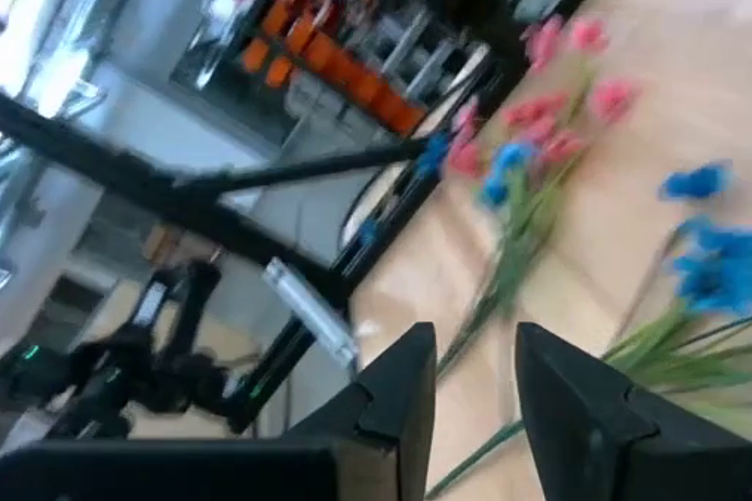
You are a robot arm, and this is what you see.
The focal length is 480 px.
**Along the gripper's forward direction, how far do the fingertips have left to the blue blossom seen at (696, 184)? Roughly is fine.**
The blue blossom seen at (696, 184): 15 cm.

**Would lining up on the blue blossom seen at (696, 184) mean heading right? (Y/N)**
Y

